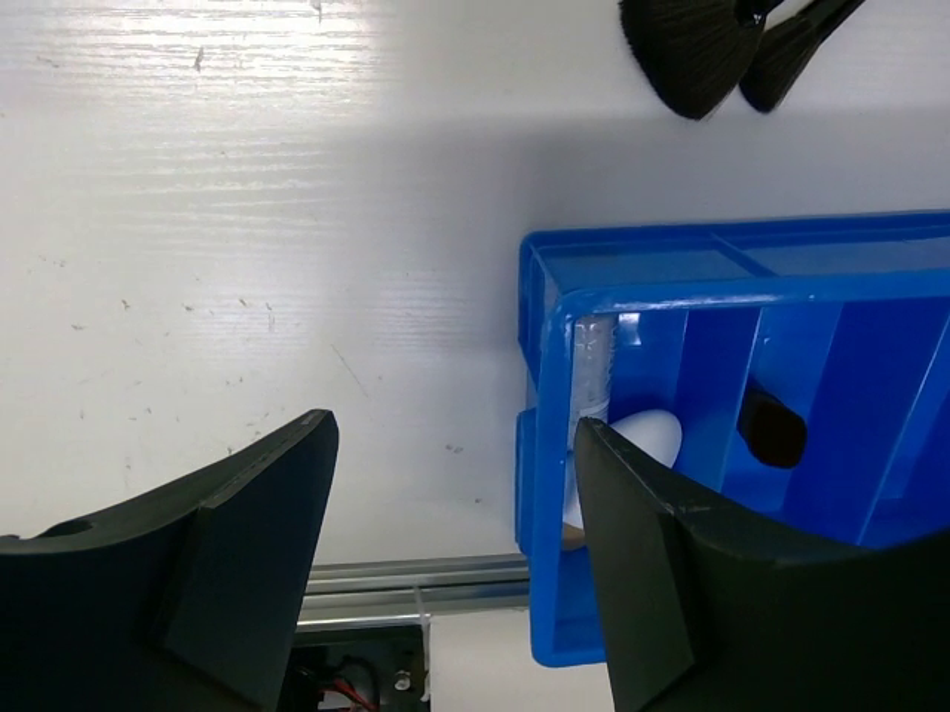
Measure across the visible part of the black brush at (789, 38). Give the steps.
Real size ≈ 2.0 cm
Endpoints: (775, 27), (811, 56)
Size in pixels = √((811 - 775)² + (56 - 27)²) = 46 px
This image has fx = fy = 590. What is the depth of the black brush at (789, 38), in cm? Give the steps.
Depth = focal length × real size / size in pixels = 590 × 2.0 / 46 = 25.7 cm
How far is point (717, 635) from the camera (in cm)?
6.1
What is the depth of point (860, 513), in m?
0.29
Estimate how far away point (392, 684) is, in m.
0.40
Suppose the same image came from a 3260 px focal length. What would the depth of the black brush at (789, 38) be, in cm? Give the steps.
Depth = focal length × real size / size in pixels = 3260 × 2.0 / 46 = 141.7 cm
